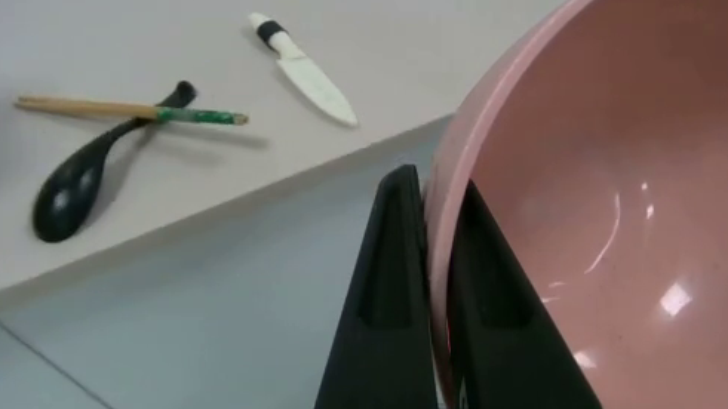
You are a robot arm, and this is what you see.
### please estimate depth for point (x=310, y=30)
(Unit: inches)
19.5 inches

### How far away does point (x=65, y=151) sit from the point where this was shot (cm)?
38.8 centimeters

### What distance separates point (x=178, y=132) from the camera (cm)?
39.0 centimeters

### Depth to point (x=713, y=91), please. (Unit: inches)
5.4 inches

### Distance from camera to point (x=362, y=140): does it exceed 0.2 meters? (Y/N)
Y

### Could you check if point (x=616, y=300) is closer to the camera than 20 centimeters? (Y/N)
Y

